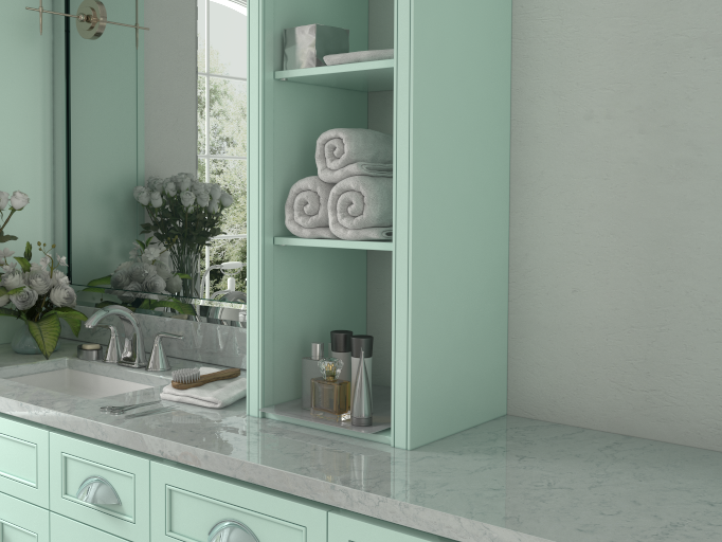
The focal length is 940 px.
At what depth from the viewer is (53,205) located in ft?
11.6

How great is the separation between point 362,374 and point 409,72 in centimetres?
70

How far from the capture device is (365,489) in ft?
5.96

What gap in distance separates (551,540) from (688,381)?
2.44 ft

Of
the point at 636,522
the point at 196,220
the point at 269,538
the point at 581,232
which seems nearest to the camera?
the point at 636,522

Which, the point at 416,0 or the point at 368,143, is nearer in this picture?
the point at 416,0

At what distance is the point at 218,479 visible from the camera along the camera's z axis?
207 centimetres

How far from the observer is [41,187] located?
11.5 feet

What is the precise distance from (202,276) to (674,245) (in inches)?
60.9

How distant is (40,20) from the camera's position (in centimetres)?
319

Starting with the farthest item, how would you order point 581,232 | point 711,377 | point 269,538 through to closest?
point 581,232, point 711,377, point 269,538

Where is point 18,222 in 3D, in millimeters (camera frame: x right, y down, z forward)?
(-1276, -179, 3430)

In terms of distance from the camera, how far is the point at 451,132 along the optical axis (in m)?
2.16

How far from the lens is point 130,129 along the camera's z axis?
326 centimetres

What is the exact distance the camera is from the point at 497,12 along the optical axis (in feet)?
7.52

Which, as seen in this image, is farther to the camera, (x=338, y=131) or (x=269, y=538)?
(x=338, y=131)

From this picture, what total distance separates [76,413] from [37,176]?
1408 millimetres

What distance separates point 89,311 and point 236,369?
1004 mm

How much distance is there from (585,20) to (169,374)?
160 cm

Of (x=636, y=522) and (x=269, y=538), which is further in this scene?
(x=269, y=538)

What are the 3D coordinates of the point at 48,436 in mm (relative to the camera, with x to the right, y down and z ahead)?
(-819, 434, 2439)

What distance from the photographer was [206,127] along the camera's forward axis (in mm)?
3032

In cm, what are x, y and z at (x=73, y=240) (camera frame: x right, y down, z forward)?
(-109, -11, 350)
